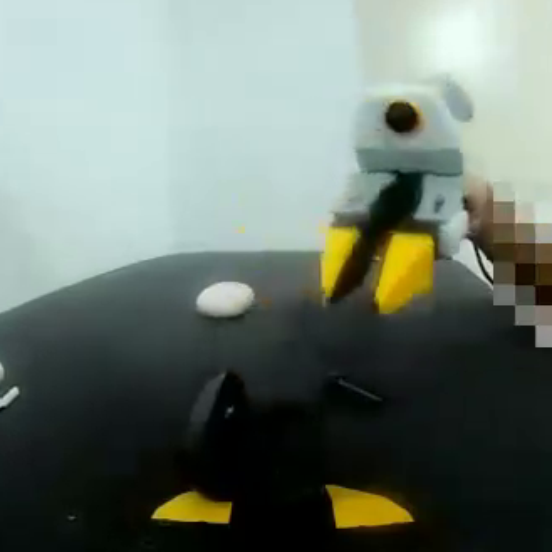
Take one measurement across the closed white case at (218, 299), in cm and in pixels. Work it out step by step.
True size ≈ 5.7 cm
Edge pixels: (197, 299), (254, 299)
Size in the image = 254 - 197 = 57 px
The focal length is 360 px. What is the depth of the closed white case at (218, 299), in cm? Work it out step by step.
Depth = focal length · true size / size in the image = 360 · 5.7 / 57 = 36.0 cm
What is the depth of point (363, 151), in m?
0.221
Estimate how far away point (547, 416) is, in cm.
14.3
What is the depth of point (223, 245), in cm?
85.2
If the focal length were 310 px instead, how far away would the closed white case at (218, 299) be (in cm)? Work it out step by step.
Depth = focal length · true size / size in the image = 310 · 5.7 / 57 = 31.0 cm
